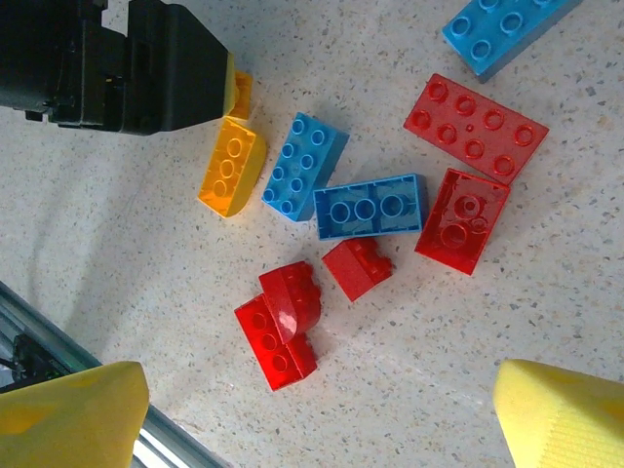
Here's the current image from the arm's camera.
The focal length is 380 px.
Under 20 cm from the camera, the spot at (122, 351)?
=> no
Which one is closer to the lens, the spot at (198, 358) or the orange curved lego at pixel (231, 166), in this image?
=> the orange curved lego at pixel (231, 166)
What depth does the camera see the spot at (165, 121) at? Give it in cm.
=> 19.0 cm
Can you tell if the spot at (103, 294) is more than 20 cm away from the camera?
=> yes
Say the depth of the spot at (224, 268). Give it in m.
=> 0.309 m
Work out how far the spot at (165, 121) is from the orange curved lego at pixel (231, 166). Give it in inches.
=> 3.4 in
